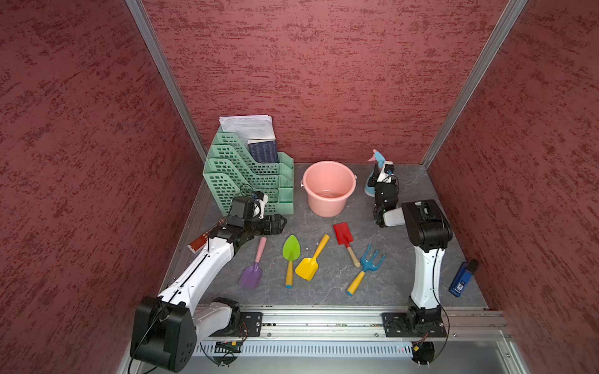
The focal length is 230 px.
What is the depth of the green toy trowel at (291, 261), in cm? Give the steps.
Physical size ≈ 21.2 cm
Opposite edges: (291, 234), (291, 288)
Size in pixels = 288 - 234 = 54 px
Depth = focal length * physical size / size in pixels = 230 * 21.2 / 54 = 90.3 cm
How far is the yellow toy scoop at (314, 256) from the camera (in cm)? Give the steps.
Physical size ≈ 19.6 cm
Opposite edges: (301, 277), (327, 234)
Size in pixels = sqrt((327 - 301)^2 + (277 - 234)^2) = 50 px
Depth = focal length * physical size / size in pixels = 230 * 19.6 / 50 = 90.2 cm
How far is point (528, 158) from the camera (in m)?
0.689
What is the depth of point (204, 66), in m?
0.867
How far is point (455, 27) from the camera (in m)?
0.770
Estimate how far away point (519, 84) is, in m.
0.717
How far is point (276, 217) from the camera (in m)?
0.752
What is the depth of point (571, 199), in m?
0.575
